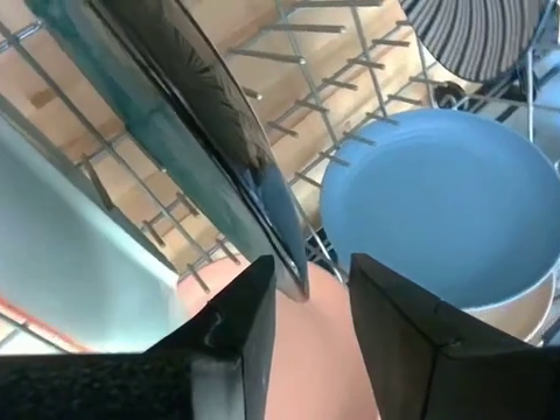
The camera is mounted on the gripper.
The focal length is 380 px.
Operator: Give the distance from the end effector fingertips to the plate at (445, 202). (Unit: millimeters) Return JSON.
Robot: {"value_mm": 262}
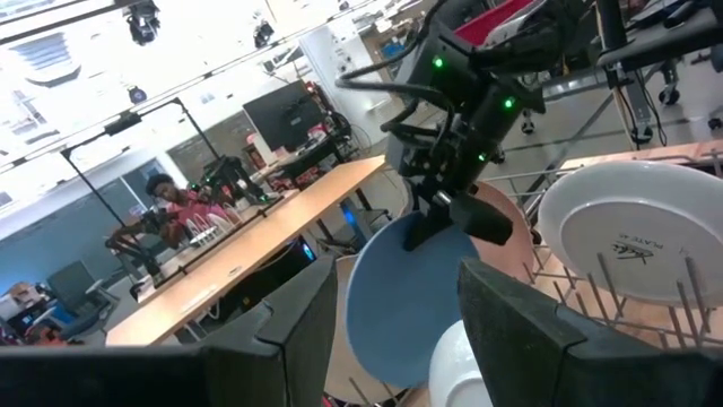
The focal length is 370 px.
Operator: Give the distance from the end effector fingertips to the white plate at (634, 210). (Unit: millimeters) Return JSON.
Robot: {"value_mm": 336}
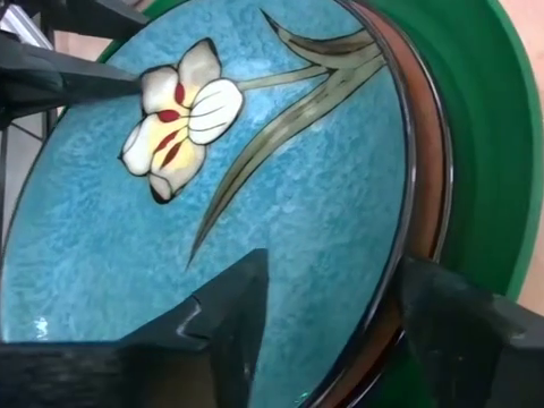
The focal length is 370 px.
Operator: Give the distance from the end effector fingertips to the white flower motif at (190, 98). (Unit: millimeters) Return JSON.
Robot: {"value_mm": 123}
